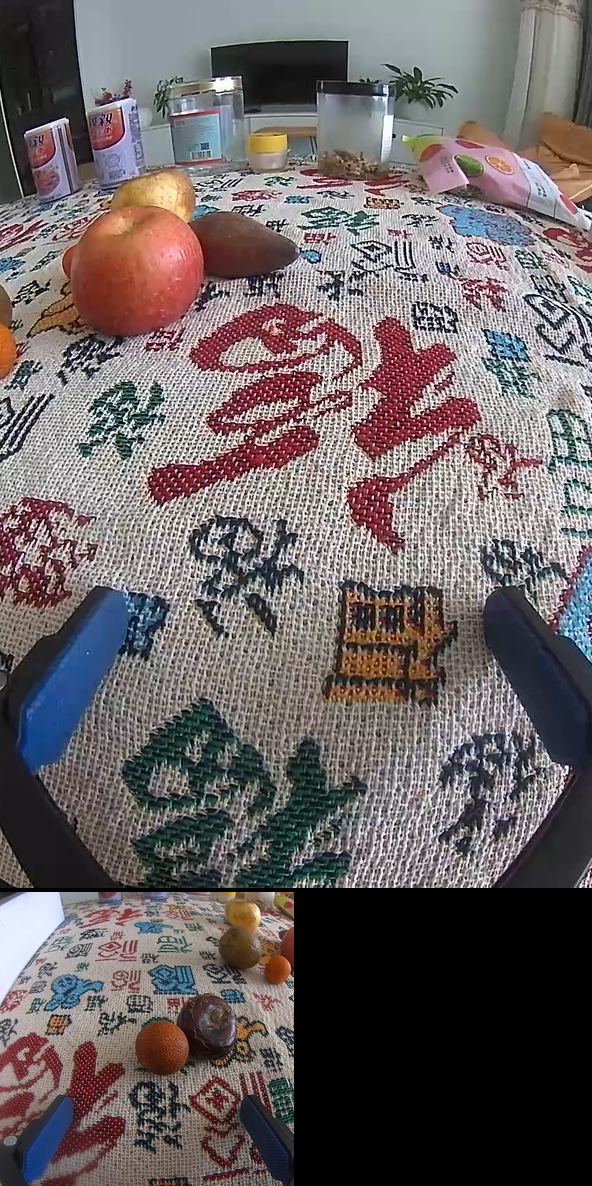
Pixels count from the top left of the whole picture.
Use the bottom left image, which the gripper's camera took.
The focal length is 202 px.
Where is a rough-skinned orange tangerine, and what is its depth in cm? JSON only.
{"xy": [162, 1047], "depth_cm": 10.7}
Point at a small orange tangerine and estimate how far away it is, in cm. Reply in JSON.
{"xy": [277, 969], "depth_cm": 17.0}
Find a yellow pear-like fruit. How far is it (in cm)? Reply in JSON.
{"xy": [243, 913], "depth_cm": 25.5}
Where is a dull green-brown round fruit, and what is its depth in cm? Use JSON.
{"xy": [239, 947], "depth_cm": 17.5}
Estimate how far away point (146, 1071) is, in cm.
12.7
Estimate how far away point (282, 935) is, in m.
0.246
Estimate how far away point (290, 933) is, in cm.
18.9
